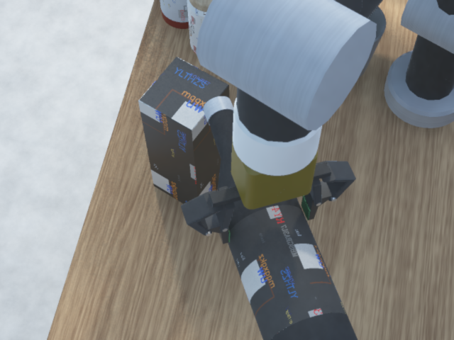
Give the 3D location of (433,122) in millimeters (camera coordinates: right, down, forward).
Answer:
(268, -61, 1080)

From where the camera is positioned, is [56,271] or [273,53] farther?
[56,271]

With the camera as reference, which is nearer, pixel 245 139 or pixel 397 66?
pixel 245 139

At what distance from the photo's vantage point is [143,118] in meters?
0.915

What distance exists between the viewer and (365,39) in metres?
0.548

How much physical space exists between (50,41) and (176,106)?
1.278 meters

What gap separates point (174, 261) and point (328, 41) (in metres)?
0.541

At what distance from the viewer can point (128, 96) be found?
112.5 cm

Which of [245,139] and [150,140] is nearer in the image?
[245,139]

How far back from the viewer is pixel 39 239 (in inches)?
71.14

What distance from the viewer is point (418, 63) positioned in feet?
3.388

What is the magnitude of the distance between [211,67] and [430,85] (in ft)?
1.807

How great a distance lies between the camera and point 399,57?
1.110 m

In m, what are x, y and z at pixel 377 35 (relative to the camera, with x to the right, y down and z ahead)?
(0.198, -0.176, 1.091)

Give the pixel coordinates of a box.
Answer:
(181, 131)

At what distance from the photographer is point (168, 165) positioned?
0.976 metres

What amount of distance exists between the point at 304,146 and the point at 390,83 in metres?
0.507

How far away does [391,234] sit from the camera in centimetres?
102.0
